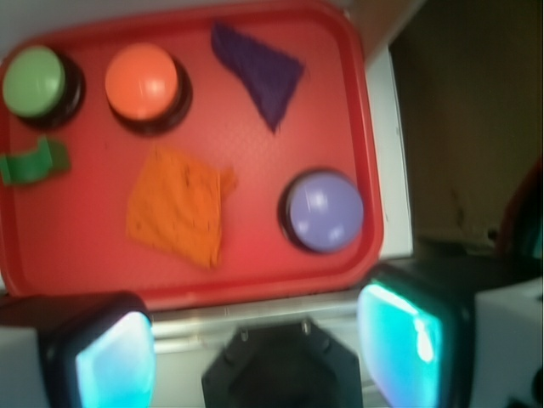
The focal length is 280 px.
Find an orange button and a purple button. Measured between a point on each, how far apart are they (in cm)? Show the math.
Orange button: pixel (141, 82), depth ≈ 24.9 cm
Purple button: pixel (323, 211), depth ≈ 26.2 cm
Gap across the image ≈ 20.5 cm
Depth gap = 26.2 - 24.9 = 1.3 cm
Straight-line distance = √(gap across the image² + depth gap²) = √(20.5² + 1.3²) = 20.5 cm
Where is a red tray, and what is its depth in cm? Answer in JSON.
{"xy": [254, 280], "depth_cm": 28.4}
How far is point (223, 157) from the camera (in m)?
0.285
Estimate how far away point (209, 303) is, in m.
0.277
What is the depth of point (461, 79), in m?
0.249
